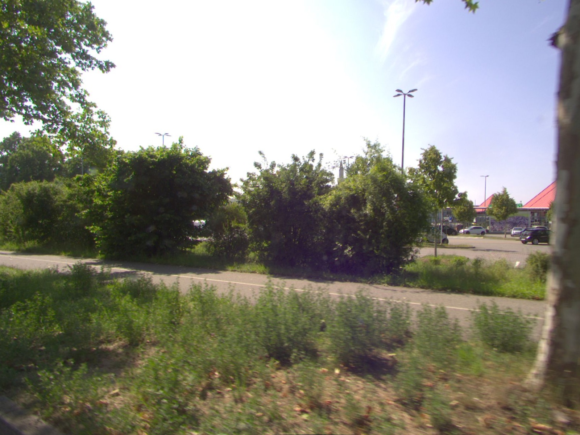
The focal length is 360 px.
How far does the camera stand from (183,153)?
15774 mm

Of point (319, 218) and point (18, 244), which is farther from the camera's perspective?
point (18, 244)

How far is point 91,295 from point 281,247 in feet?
20.8

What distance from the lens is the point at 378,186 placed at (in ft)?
32.6

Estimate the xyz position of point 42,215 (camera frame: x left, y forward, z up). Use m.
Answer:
(14.63, 22.20, 0.10)

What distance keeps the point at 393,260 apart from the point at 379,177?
2.35 m

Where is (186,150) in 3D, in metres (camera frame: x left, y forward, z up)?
(5.00, 17.82, 3.13)

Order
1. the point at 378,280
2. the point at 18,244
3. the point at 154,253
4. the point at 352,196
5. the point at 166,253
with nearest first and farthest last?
the point at 378,280, the point at 352,196, the point at 166,253, the point at 154,253, the point at 18,244

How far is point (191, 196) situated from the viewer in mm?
15956

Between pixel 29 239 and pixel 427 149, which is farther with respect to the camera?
pixel 29 239

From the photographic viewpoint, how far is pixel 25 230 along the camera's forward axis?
22099mm

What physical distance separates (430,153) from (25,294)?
16.6 metres

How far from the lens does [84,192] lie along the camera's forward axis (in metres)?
20.3

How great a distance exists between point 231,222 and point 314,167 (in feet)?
14.2

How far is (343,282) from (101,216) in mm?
12134

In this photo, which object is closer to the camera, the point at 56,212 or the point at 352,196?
the point at 352,196

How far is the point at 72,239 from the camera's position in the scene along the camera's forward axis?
23.4 meters

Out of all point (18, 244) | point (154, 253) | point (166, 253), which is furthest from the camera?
point (18, 244)

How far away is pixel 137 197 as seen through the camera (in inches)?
662

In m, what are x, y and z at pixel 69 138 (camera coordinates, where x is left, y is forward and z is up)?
(8.58, 14.59, 2.98)

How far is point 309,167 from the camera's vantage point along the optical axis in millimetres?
12596

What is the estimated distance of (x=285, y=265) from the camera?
12.3 metres

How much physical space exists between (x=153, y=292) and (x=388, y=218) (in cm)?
617
